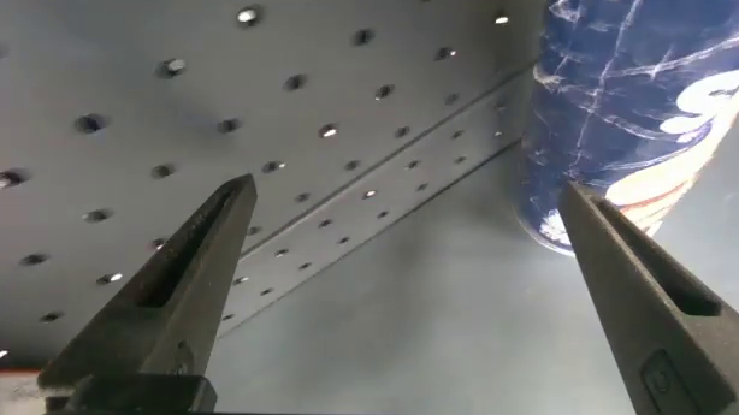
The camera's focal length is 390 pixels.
[request] From point [407, 213], how far is point [649, 407] in centimetres? Digits only.
[reply] 14.4
[request] Distance from point [187, 260] to point [269, 276] in centimetres? Digits only.
[reply] 10.9
[request] Can you see whether point [407, 213] or point [649, 407] is farther from the camera?
[reply] point [407, 213]
[request] Please compute the straight-line distance between point [350, 322] and point [113, 57]. Report lengths in centimetres. Digits only.
[reply] 15.0
[request] What depth would a depth sensor at the camera report for point [187, 260] in centimetres? Digits only.
[reply] 9.4
[request] From the viewpoint of this shot, is point [350, 322] under 8.9 centimeters away? True or false?
[reply] false
